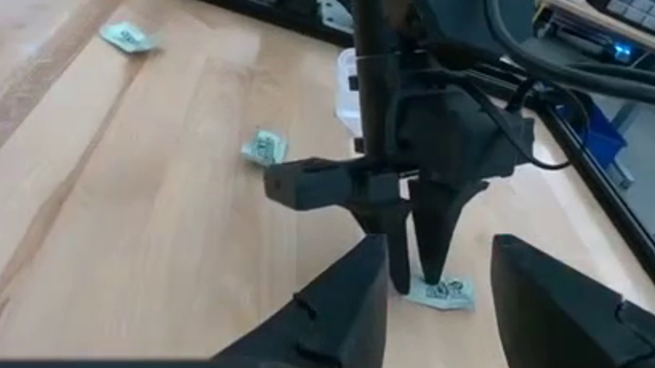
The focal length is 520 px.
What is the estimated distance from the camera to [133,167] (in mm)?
362

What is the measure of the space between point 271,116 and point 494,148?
9.49 inches

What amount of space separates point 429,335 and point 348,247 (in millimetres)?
82

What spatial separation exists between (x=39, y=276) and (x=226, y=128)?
190 mm

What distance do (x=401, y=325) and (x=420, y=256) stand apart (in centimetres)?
5.0

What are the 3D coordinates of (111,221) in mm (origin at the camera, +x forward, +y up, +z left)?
(319, -22, 125)

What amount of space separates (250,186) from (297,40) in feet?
0.940

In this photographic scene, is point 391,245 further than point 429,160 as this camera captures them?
Yes

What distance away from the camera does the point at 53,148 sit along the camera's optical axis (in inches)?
13.81

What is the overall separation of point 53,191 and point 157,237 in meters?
0.067

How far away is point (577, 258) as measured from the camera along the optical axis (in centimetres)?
45.5

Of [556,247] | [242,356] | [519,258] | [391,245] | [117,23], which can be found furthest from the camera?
[117,23]

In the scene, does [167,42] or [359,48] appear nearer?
[359,48]

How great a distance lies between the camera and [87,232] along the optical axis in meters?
0.308

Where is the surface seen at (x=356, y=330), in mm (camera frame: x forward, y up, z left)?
(68, -19, -4)

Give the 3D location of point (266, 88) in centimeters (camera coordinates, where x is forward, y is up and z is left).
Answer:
(50.0, 9.1, 5.6)

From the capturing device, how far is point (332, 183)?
0.943 feet

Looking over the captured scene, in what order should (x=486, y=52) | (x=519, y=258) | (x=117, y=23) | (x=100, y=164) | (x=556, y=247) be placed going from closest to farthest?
(x=519, y=258)
(x=486, y=52)
(x=100, y=164)
(x=556, y=247)
(x=117, y=23)

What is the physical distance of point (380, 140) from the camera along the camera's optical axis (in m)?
0.307

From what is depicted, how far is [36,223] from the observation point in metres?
0.302

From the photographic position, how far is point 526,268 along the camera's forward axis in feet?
0.278

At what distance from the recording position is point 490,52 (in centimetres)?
23.5

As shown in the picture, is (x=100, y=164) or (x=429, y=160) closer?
(x=429, y=160)
